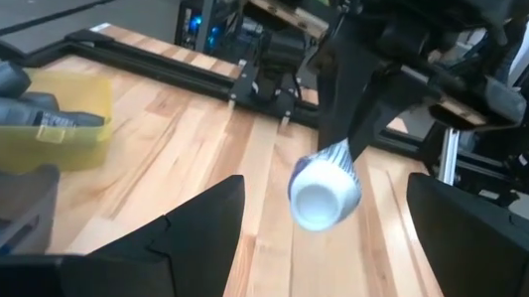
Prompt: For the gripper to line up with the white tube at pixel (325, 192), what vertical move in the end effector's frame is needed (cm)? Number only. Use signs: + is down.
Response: +1.3

